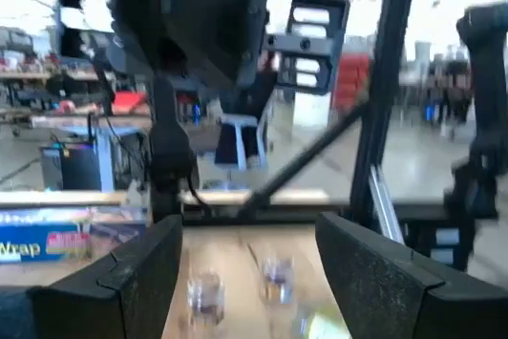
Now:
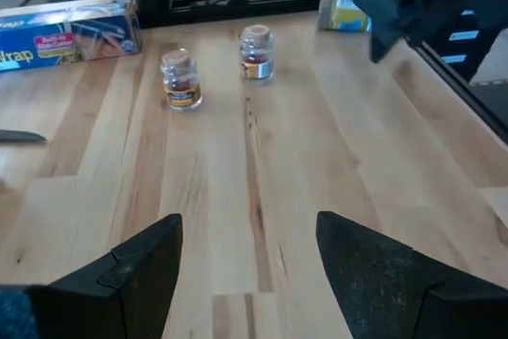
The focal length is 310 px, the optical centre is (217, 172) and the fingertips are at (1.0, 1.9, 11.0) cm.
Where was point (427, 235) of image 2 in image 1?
out of view
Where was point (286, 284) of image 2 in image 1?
out of view
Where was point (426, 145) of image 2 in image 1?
out of view
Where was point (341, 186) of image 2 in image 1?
out of view
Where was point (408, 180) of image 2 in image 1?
out of view
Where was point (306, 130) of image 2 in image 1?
out of view
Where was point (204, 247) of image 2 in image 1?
out of view
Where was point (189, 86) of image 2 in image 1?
[215, 310]
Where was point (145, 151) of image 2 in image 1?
out of view
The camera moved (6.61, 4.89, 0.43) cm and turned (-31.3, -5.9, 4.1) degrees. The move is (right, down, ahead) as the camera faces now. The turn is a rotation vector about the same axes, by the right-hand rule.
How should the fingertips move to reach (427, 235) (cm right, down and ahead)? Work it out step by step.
Match in image 1: out of view, so can't triangulate
Depth by eye ≈ 22.8 cm
Right of the camera ≈ 15.6 cm
Down from the camera ≈ 4.7 cm
Offset = (right, down, depth) - fingertips = (15.6, 4.7, 22.8) - (1.0, 1.9, 11.0) = (14.6, 2.8, 11.8) cm
Between the fingers? no
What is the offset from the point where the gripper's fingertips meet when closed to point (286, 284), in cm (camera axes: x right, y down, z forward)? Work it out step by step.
Match in image 1: out of view, so can't triangulate
Depth by eye ≈ 21.4 cm
Right of the camera = (x - centre x) * depth / focal length = (286 - 217) * 21.4 / 310 = 4.8 cm
Down from the camera = (y - centre y) * depth / focal length = (284 - 172) * 21.4 / 310 = 7.7 cm
Offset = (right, down, depth) - fingertips = (4.8, 7.7, 21.4) - (1.0, 1.9, 11.0) = (3.8, 5.8, 10.4) cm
Between the fingers? no
